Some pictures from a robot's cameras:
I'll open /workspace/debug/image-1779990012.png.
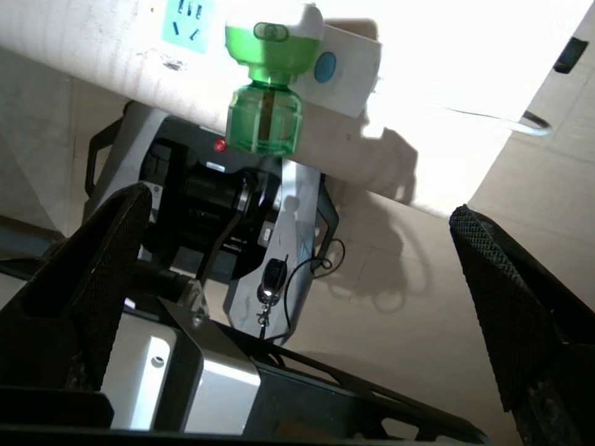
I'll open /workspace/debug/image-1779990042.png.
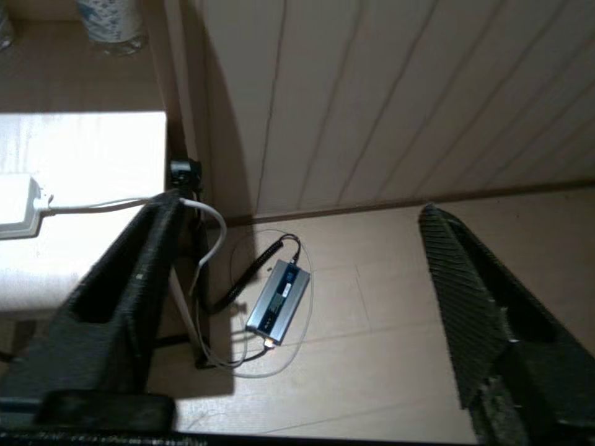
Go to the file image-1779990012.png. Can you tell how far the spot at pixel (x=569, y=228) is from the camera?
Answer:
~1.081 metres
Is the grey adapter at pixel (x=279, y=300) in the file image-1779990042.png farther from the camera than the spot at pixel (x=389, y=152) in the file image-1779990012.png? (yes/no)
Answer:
Yes
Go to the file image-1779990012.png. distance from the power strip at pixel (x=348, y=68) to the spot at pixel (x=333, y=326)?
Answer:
~1.073 metres
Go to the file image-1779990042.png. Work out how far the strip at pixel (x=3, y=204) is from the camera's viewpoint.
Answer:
~0.345 metres
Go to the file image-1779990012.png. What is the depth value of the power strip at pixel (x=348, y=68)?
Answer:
~0.277 metres
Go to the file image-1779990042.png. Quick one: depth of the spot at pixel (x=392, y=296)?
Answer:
~1.176 metres
